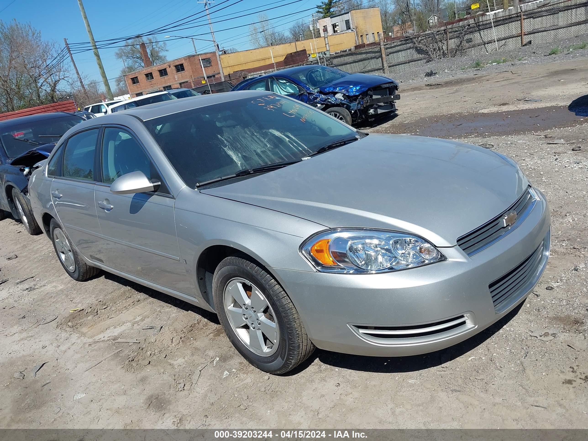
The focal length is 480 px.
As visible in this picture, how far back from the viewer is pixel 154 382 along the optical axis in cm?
325

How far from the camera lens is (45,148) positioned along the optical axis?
7332mm

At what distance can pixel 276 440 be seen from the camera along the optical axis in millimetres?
2529

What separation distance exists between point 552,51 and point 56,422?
65.2ft

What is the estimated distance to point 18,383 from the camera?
3.57m

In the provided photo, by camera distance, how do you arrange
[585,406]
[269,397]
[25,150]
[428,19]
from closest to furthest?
[585,406], [269,397], [25,150], [428,19]

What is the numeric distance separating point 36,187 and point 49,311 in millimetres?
1371

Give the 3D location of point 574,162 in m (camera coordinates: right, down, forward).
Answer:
(3.37, -0.69, 5.73)

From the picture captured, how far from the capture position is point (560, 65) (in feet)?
49.2

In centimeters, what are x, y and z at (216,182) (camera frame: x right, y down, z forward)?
(-52, -26, 322)

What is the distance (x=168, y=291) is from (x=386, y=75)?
22.1 m

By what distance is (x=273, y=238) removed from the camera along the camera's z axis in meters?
2.62

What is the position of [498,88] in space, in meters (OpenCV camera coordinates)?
(5.40, -3.47, 12.59)

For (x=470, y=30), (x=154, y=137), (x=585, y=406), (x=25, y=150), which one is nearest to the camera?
(x=585, y=406)

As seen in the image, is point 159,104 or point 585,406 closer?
point 585,406

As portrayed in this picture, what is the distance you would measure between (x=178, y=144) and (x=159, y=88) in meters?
64.1

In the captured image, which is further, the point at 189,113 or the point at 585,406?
the point at 189,113

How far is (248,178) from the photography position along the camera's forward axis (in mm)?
3213

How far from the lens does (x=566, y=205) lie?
181 inches

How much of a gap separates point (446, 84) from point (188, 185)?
15409mm

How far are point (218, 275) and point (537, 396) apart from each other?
190 centimetres

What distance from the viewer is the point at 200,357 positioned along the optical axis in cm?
341

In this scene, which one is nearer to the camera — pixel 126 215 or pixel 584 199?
pixel 126 215
